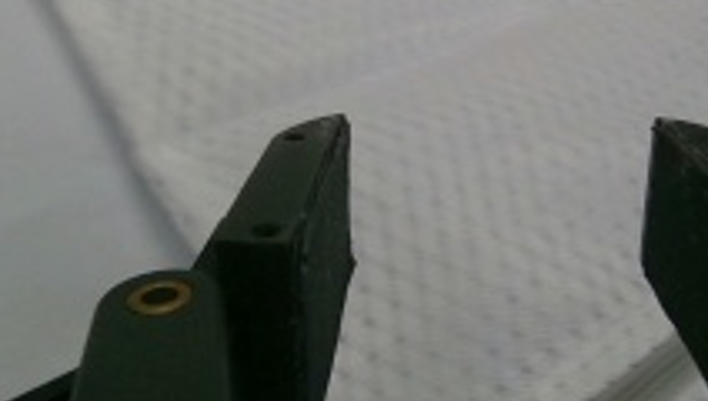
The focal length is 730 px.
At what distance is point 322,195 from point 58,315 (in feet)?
0.309

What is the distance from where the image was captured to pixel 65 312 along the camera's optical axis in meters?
0.160

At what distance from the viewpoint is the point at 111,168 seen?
179 millimetres

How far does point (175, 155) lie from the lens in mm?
183

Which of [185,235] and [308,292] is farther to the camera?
[185,235]

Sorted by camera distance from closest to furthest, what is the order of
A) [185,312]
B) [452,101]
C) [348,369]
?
[185,312], [348,369], [452,101]

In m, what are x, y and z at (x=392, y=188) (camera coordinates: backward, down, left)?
(-0.188, -0.003, -0.010)

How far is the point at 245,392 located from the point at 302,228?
0.019 m

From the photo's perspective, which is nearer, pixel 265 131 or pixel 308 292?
pixel 308 292

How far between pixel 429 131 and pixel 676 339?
0.276 ft

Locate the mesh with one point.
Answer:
(505, 215)

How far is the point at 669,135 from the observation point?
93 mm

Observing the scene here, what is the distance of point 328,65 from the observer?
0.207 meters

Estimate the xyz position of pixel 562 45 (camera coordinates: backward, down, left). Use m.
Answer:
(-0.227, -0.050, -0.068)

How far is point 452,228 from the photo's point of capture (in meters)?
0.185

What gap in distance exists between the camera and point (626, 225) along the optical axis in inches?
7.64

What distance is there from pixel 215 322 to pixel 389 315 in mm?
104

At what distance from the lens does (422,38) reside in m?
0.219
